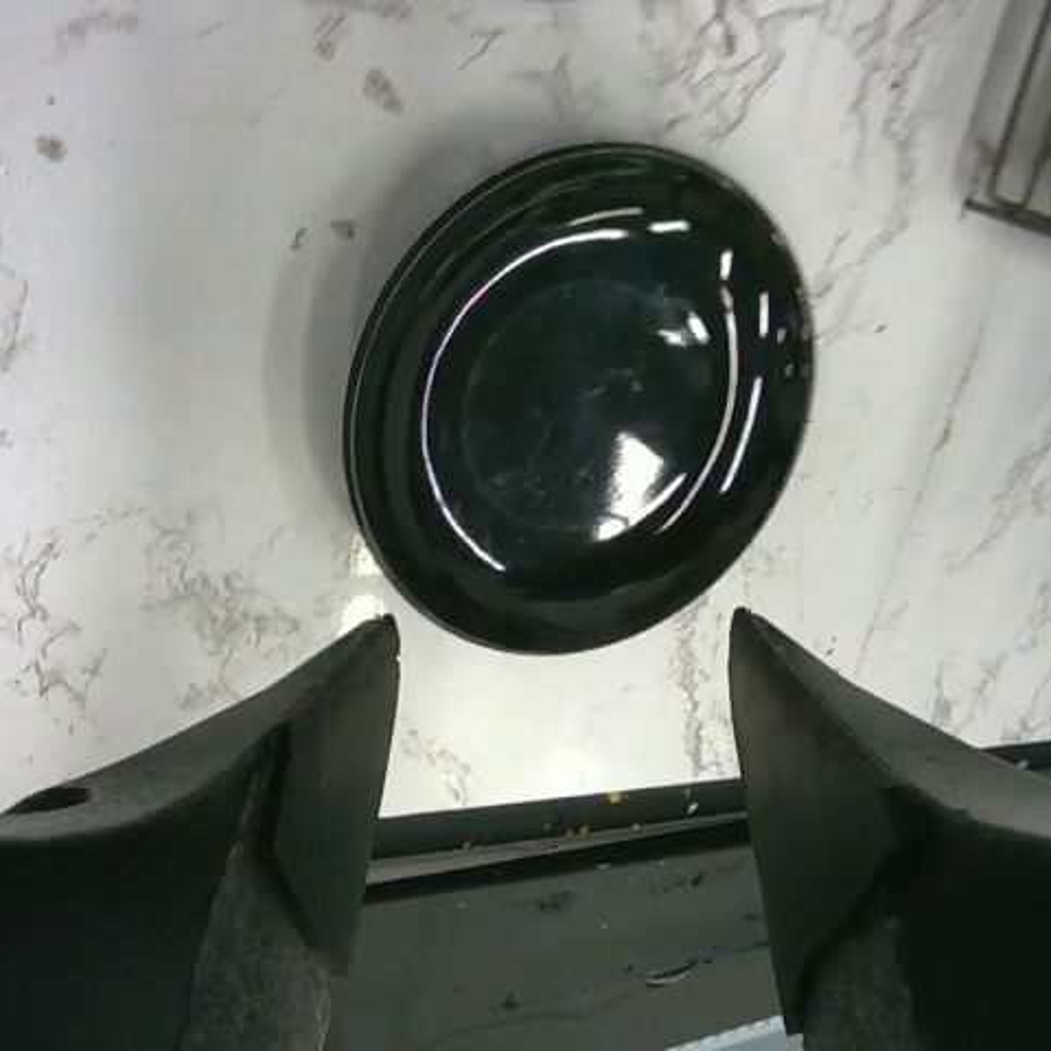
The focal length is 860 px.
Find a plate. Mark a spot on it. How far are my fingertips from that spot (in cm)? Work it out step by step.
Where the fingertips would meet: at (561, 636), depth ≈ 14.9 cm
Plate: at (581, 395), depth ≈ 25.1 cm
Forward = object depth - fingertip depth = 25.1 - 14.9 = 10.2 cm
Right of the fingertips ≈ 0.5 cm
Down from the fingertips ≈ -5.8 cm
Straight-line distance = √(forward² + right² + down²) = √(10.2² + 0.5² + (-5.8)²) = 11.7 cm
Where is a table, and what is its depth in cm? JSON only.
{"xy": [77, 439], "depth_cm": 20.6}
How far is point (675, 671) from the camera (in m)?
0.32
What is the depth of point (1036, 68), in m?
0.30
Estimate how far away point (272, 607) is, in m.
0.24
